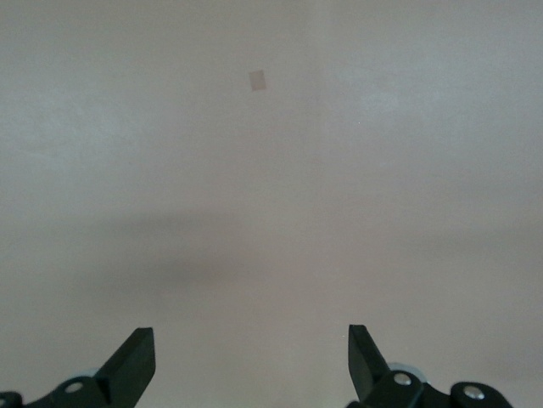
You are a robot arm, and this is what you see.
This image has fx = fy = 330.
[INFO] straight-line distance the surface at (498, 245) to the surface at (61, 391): 651 millimetres
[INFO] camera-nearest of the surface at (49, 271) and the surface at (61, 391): the surface at (61, 391)
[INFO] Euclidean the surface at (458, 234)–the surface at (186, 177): 476 millimetres
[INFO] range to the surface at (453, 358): 606 millimetres
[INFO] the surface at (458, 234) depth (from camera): 563 millimetres
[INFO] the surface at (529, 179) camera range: 545 millimetres
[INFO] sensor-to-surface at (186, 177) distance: 552 millimetres
